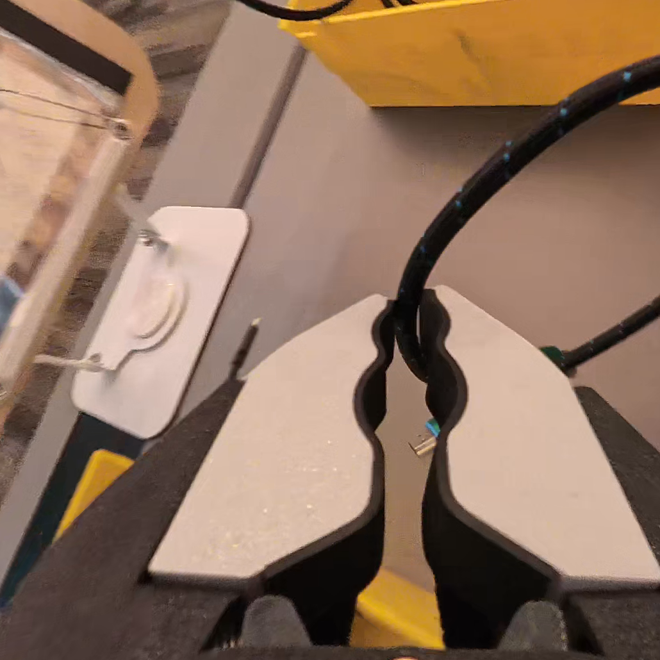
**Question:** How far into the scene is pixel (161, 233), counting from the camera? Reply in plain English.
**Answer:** The camera sees pixel (161, 233) at a depth of 58.2 cm.

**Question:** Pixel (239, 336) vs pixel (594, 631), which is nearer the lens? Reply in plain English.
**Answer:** Between pixel (594, 631) and pixel (239, 336), the nearer to the camera turns out to be pixel (594, 631).

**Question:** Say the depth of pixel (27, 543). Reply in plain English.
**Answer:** Measured from the camera, pixel (27, 543) is 53.6 cm away.

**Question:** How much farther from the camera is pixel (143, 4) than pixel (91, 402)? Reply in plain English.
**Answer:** Seen from the camera, pixel (143, 4) lies further off than pixel (91, 402) by about 231.8 cm.

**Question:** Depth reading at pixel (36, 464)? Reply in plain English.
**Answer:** The camera sees pixel (36, 464) at a depth of 57.6 cm.

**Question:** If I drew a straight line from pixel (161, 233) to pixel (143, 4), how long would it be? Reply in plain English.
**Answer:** Going straight from pixel (161, 233) to pixel (143, 4) covers 287.1 cm.

